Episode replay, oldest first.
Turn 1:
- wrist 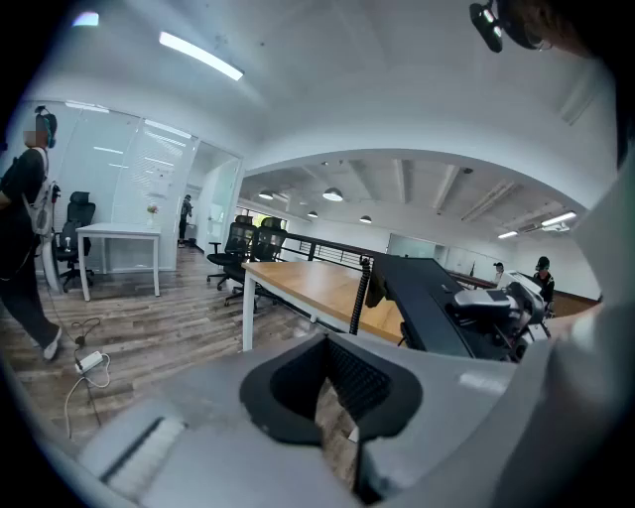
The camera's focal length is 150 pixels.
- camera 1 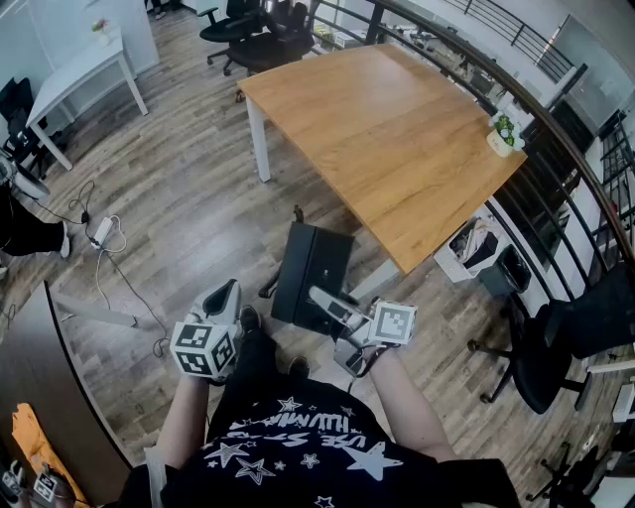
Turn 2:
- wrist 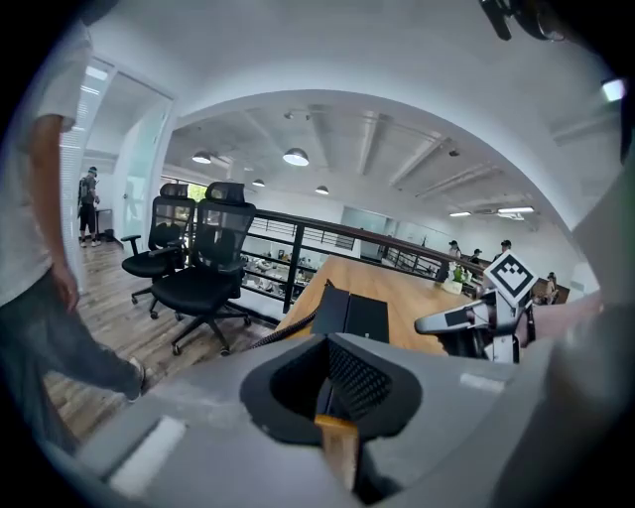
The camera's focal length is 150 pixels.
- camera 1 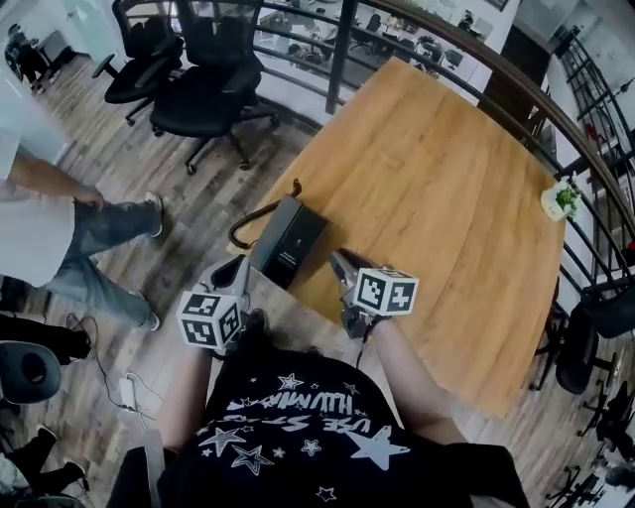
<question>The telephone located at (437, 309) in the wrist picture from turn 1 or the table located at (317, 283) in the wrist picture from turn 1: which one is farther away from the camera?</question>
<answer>That's the table.</answer>
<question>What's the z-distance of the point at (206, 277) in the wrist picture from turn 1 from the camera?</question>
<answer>Close to 2.13 meters.</answer>
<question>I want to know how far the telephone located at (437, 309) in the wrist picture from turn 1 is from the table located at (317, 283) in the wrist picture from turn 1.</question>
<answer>Just about 0.66 meters.</answer>
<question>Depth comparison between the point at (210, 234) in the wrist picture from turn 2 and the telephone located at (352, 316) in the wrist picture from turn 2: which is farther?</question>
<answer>The point at (210, 234) in the wrist picture from turn 2 is the more distant one.</answer>
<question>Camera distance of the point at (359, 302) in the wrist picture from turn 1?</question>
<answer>The camera is 0.25 meters from the point at (359, 302) in the wrist picture from turn 1.</answer>
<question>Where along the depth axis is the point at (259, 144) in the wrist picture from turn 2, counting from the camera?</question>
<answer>Roughly 3.69 meters.</answer>
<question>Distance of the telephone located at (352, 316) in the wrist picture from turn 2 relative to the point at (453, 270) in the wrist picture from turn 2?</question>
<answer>Looks like 0.87 meters.</answer>
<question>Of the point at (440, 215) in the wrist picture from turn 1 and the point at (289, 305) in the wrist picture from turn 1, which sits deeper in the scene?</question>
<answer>It's the point at (440, 215) in the wrist picture from turn 1.</answer>
